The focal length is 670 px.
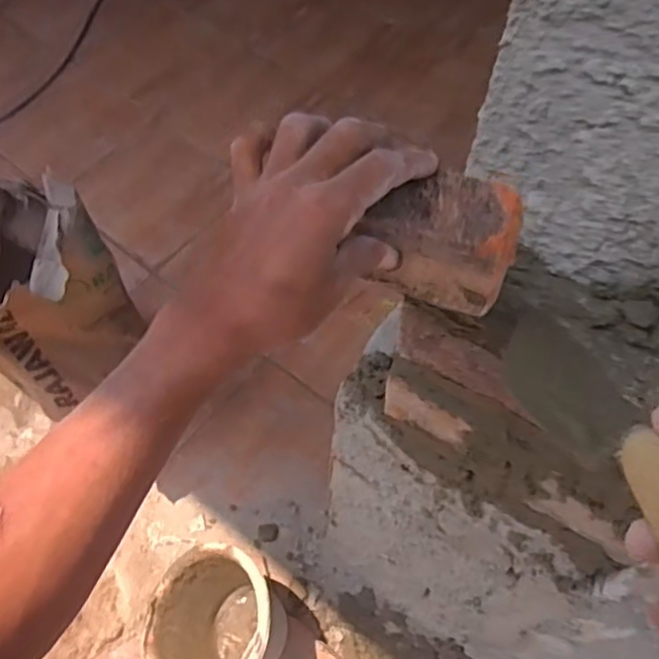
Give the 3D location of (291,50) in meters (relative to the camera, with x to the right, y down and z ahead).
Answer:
(-0.113, -0.809, 2.008)

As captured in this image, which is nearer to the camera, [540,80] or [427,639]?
[540,80]

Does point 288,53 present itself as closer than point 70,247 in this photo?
No

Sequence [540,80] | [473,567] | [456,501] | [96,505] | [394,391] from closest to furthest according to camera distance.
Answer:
1. [96,505]
2. [540,80]
3. [394,391]
4. [456,501]
5. [473,567]

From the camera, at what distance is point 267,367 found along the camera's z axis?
1532 mm

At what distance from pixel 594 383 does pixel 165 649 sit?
94.7 cm

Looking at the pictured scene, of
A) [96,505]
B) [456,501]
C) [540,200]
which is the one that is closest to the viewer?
[96,505]

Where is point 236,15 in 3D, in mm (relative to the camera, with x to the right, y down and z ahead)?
(-276, -913, 2013)

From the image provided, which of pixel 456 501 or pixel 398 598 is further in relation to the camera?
pixel 398 598

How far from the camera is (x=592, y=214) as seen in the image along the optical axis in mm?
430

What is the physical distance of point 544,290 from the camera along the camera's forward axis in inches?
18.78

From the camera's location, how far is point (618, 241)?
43.3cm

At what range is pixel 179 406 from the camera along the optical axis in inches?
12.83

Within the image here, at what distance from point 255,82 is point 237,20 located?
0.216 meters

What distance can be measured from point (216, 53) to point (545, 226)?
1718mm

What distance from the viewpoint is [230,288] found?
0.327 metres

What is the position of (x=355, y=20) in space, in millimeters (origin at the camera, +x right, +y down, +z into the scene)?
(74, -927, 2101)

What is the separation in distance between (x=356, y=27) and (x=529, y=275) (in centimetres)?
183.3

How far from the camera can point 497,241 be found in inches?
13.90

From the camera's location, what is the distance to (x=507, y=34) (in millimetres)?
390

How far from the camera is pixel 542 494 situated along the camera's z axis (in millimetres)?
599

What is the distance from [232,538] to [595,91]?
112.8cm

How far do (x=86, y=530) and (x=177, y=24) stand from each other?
6.493ft
